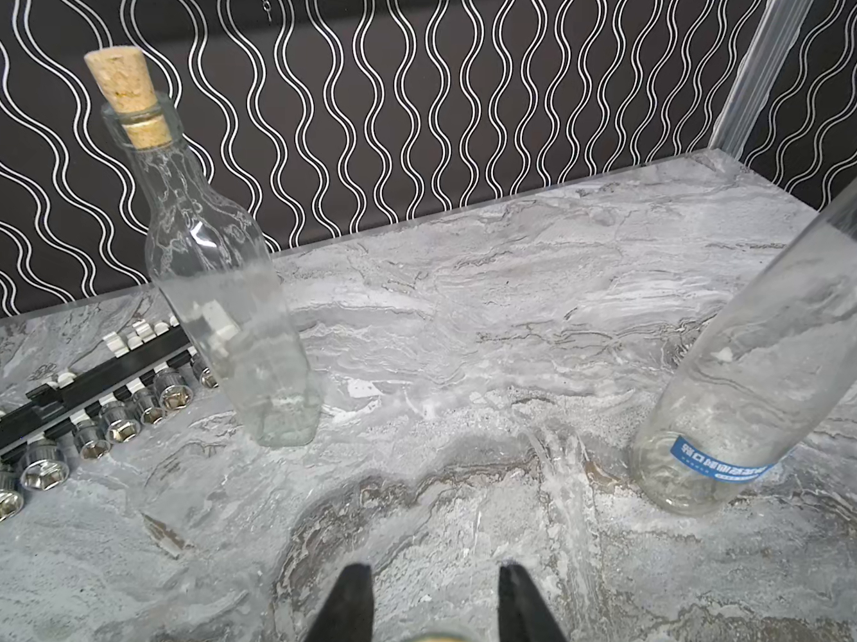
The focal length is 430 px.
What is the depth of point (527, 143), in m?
0.613
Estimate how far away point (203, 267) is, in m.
0.242
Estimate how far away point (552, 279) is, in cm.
51.0
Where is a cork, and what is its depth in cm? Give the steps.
Pixel: (119, 66)
Endpoints: (110, 104), (153, 89)
Size in pixels = √((153 - 110)² + (104 - 89)²) = 46 px
True size ≈ 1.9 cm
Depth = focal length × true size / size in pixels = 430 × 1.9 / 46 = 17.8 cm
